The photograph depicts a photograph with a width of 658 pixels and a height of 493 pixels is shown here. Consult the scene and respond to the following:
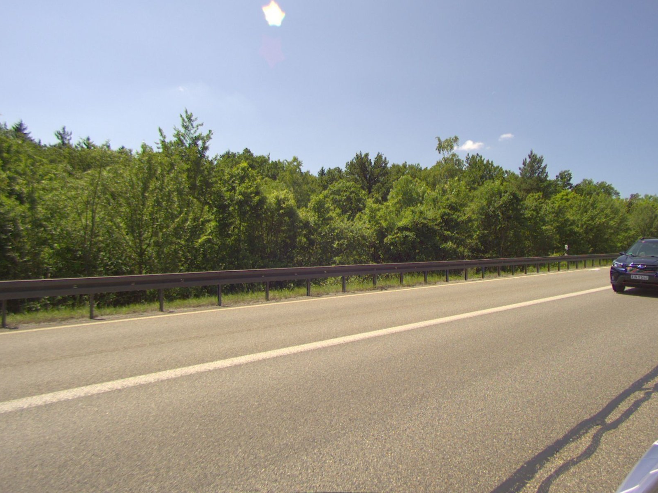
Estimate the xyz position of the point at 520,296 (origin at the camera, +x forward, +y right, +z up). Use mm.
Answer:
(11136, 5290, -1320)

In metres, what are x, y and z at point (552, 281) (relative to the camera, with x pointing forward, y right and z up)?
(15.43, 8.57, -1.28)

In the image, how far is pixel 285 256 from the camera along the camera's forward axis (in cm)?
2192

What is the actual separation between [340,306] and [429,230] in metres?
15.1

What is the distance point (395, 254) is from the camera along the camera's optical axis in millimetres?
22290

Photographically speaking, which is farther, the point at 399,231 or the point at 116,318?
the point at 399,231

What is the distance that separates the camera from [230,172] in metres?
20.9

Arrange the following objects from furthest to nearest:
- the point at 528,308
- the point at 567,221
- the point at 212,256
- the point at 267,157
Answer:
the point at 267,157
the point at 567,221
the point at 212,256
the point at 528,308

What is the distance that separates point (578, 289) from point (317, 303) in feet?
28.7

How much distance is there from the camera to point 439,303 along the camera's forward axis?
9793 millimetres

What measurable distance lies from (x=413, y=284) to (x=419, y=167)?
178 ft

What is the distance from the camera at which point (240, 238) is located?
20.2 m

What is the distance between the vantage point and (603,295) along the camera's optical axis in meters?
11.6

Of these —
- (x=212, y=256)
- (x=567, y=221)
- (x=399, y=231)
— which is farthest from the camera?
(x=567, y=221)

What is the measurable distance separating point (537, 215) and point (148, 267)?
32252mm

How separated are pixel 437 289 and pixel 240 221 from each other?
459 inches

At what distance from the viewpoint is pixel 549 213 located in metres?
35.3

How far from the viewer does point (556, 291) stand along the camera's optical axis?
39.6 ft

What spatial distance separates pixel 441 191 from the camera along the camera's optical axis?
980 inches

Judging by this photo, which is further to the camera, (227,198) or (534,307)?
(227,198)

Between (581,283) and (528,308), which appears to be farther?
(581,283)

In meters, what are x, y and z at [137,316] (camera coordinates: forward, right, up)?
(7.92, -3.66, -1.30)

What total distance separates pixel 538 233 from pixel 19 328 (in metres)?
36.6
